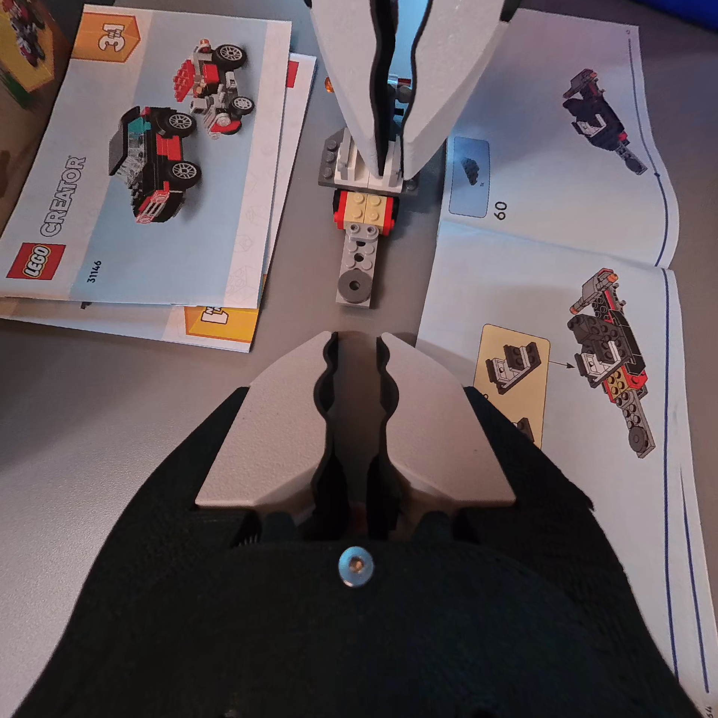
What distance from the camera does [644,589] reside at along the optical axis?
4.85 inches

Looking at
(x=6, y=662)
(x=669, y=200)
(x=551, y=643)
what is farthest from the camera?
(x=669, y=200)

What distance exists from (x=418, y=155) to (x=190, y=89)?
154mm

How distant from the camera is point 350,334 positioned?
146 mm

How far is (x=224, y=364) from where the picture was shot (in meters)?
0.140

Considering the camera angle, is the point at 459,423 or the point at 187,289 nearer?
the point at 459,423

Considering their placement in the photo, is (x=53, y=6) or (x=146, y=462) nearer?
(x=146, y=462)

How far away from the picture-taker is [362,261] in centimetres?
14.4

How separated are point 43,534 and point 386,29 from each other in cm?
22.8

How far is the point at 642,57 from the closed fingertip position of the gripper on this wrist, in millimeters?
278

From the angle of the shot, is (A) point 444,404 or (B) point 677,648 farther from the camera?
(B) point 677,648

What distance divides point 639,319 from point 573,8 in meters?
0.234

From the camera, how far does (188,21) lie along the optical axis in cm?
18.8

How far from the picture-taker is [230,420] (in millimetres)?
83

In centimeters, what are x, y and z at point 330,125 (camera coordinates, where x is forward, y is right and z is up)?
(17.7, -1.7, 13.7)

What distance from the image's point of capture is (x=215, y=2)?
199mm

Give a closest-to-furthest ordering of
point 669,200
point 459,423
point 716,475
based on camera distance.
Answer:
1. point 459,423
2. point 716,475
3. point 669,200

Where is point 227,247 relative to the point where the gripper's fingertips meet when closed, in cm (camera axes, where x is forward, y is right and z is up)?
(0.9, -6.6, 4.7)

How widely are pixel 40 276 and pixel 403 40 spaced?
253 millimetres

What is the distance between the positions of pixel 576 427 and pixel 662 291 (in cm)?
9.1

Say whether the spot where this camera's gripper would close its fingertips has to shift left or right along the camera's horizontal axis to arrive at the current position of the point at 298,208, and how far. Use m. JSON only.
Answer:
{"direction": "left", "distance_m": 0.032}

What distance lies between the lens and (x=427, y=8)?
0.091 m

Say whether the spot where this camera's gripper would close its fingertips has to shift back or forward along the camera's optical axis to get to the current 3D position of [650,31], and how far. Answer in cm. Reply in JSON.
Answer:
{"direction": "forward", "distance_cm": 6.5}

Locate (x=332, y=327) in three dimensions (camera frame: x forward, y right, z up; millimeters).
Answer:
(147, -13, 15)

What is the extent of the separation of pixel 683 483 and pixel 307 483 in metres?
0.173

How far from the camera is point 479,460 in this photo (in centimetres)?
7.1

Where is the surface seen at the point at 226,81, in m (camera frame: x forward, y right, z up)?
(0.180, -0.079, 0.166)
